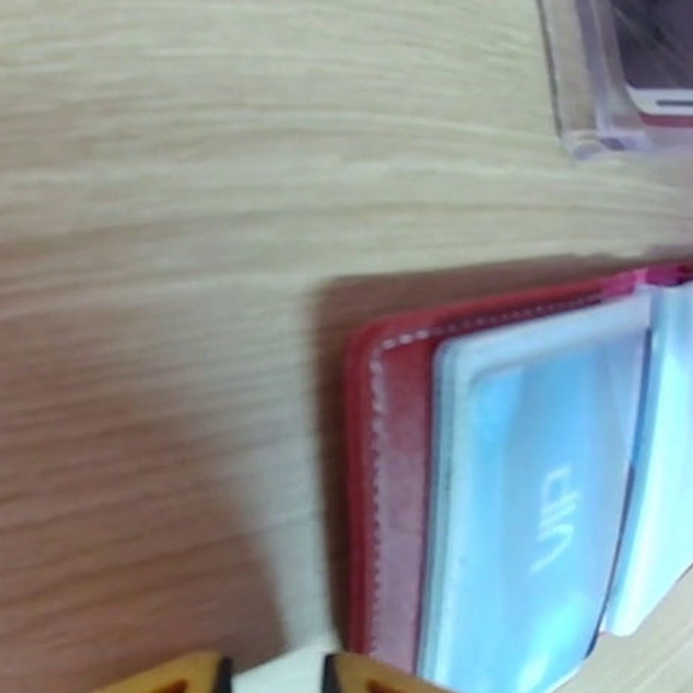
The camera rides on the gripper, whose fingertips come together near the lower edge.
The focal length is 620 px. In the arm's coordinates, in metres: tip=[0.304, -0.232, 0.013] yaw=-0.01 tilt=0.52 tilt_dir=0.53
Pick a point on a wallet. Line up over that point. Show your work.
Wallet: at (546, 437)
Where the gripper would land: (264, 653)
Offset right in the image ~ 0.046 m
Offset up in the image ~ 0.035 m
Image right, in the arm's axes = (cos(yaw), sin(yaw)) = (cos(-0.01), sin(-0.01)) = (1.000, -0.010)
Image up, in the arm's axes = (-sin(yaw), cos(yaw)) = (0.010, 1.000)
Move = offset right * image right + offset up * image up = 0.046 * (1.000, -0.010) + 0.035 * (0.010, 1.000) = (0.046, 0.035) m
Goal = tip + move = (0.304, -0.232) + (0.046, 0.035) = (0.350, -0.197) m
Length of the move = sqrt(0.046**2 + 0.035**2) = 0.058 m
Lined up before the move (within 0.02 m)? 0.058 >= 0.02, so no
